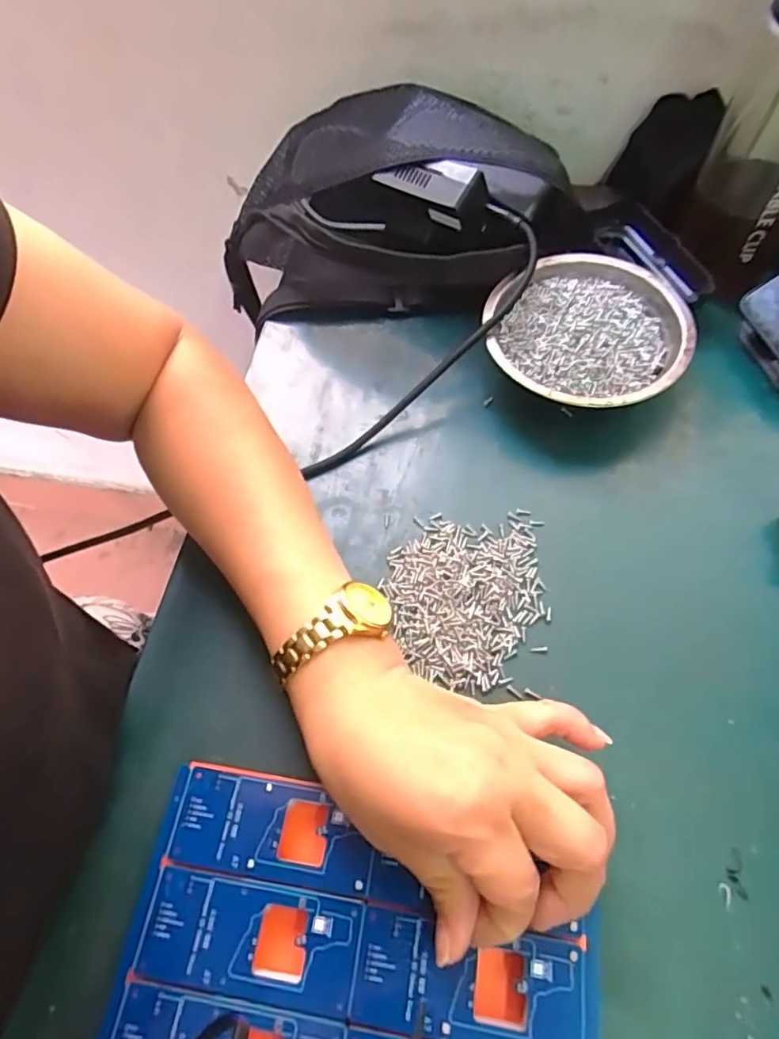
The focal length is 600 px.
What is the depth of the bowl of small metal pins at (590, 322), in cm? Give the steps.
Edge pixels: (486, 337), (697, 335)
Actual size ≈ 13.9 cm
Size in the image = √((697 - 486)² + (337 - 335)²) = 211 px
Distance from the camera = focal length × actual size / size in the image = 600 × 13.9 / 211 = 39.5 cm
